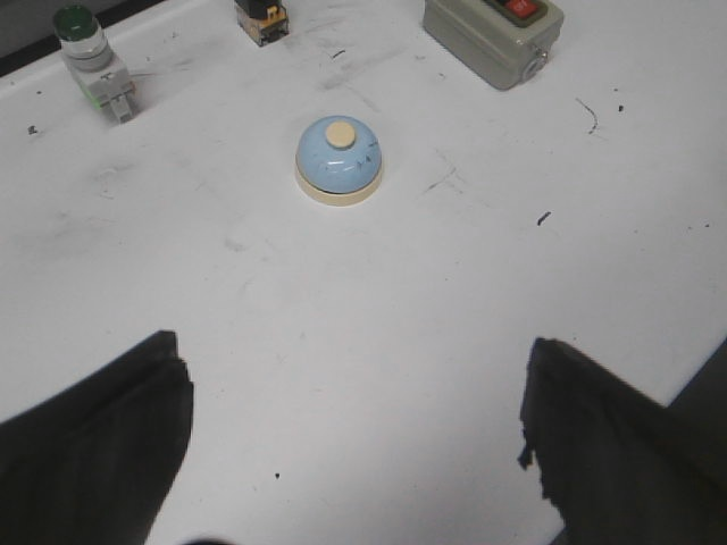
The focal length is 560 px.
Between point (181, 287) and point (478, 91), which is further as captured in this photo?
point (478, 91)

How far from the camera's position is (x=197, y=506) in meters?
0.300

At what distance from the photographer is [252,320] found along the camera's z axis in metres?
0.350

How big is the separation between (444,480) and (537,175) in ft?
0.748

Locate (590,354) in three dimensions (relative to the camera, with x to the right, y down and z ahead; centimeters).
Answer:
(14.3, 6.8, 35.5)

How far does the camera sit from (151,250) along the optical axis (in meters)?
0.367

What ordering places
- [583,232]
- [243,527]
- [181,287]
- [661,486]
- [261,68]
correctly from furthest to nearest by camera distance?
[261,68]
[583,232]
[181,287]
[243,527]
[661,486]

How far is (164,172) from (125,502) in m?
0.340

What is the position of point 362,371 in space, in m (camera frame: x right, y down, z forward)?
(-0.001, 0.076, 0.340)

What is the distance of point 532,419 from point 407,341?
0.806 feet

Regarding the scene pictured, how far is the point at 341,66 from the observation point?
1.486 ft

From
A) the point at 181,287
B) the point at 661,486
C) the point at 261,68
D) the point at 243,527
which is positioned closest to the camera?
the point at 661,486

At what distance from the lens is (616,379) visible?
9.0 centimetres

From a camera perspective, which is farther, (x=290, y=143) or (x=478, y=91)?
(x=478, y=91)

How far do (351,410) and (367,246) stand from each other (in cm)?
10.9

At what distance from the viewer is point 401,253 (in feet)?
1.243

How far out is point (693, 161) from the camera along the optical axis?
433 mm

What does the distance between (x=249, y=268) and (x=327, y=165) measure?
85 millimetres

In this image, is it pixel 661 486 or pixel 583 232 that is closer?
pixel 661 486

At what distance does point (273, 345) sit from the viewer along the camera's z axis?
1.126ft

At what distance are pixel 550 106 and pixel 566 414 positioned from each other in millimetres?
398

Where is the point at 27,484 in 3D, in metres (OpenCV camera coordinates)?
(-0.039, 0.027, 0.065)

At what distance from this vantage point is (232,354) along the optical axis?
33.9 cm
